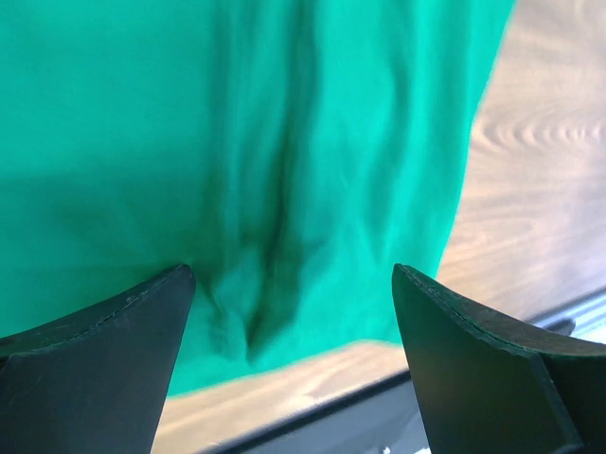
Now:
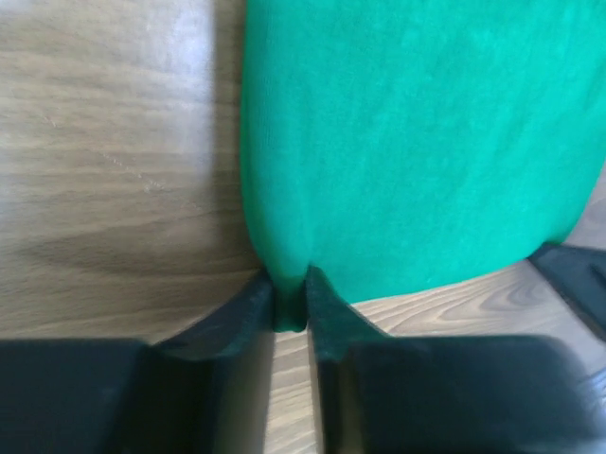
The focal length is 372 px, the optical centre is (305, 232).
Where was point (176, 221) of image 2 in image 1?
out of view
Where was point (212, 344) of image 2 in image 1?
on the gripper
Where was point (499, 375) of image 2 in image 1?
on the gripper
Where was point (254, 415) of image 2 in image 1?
on the gripper
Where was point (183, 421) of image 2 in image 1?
on the gripper
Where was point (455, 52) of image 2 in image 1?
out of view
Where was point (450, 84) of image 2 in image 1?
out of view
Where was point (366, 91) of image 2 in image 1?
out of view
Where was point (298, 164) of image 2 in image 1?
out of view
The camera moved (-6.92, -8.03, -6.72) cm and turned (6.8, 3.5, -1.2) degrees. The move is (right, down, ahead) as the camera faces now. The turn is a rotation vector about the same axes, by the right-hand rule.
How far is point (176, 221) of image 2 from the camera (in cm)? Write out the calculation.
Match in image 1: out of view, so can't triangulate
Depth ≈ 12.3 cm
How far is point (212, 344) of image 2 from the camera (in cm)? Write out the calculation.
Match in image 1: it moves with the camera, so can't triangulate
Depth ≈ 7.3 cm
